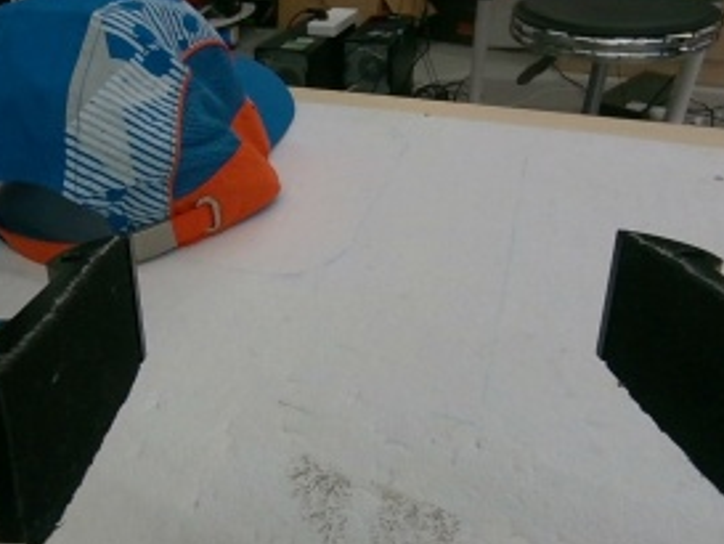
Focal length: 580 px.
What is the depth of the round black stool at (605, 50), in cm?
84.0
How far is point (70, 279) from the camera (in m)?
0.08
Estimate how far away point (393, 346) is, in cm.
21.9
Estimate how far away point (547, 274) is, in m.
0.25
